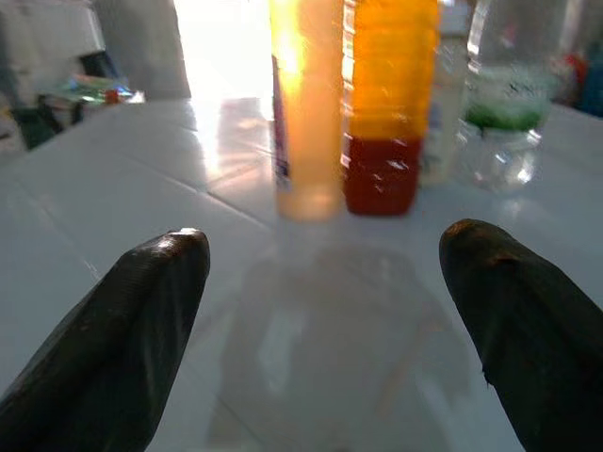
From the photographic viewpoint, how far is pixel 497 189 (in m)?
0.32

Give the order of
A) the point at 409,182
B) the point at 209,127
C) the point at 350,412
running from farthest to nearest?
1. the point at 209,127
2. the point at 409,182
3. the point at 350,412

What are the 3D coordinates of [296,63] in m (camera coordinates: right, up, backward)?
(-0.005, 0.097, -0.232)

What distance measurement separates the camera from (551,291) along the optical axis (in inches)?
2.61

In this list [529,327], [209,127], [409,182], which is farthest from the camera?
[209,127]

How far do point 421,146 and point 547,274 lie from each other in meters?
0.21

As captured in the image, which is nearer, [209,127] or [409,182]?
[409,182]

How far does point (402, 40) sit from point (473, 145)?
123 mm

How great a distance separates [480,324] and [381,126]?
194 mm

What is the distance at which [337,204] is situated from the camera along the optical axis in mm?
283

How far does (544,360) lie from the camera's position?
2.52 inches

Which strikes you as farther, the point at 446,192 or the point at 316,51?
the point at 446,192

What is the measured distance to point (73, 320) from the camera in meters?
0.06

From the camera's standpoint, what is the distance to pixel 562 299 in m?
0.07

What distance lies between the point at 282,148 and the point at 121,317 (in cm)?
21.7

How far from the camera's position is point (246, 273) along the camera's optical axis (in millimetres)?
230

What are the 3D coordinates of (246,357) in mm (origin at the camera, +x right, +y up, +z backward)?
(-26, -60, -173)

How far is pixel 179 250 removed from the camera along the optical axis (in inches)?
3.28

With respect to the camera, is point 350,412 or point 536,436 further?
point 350,412

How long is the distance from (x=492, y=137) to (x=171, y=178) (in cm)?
28.9

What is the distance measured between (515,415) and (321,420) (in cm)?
8.9

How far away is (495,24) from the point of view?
27.0cm

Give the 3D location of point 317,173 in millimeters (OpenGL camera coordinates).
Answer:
(8, 35, -265)
